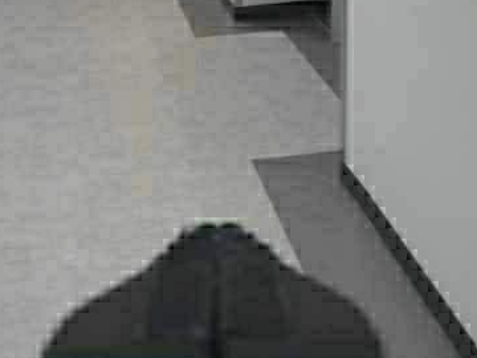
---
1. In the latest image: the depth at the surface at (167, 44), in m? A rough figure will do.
4.6m
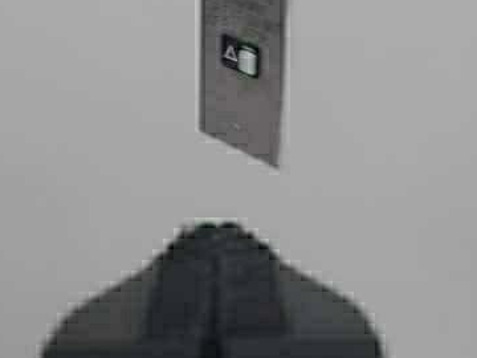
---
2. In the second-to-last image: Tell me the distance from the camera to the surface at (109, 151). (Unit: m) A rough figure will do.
3.3m
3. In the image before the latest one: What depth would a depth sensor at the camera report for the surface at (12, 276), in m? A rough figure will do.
2.5m
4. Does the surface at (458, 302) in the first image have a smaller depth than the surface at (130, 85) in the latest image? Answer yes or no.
no
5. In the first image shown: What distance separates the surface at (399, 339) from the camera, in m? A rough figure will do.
2.1m
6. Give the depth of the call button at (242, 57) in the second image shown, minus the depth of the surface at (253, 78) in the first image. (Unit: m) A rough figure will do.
-3.2m
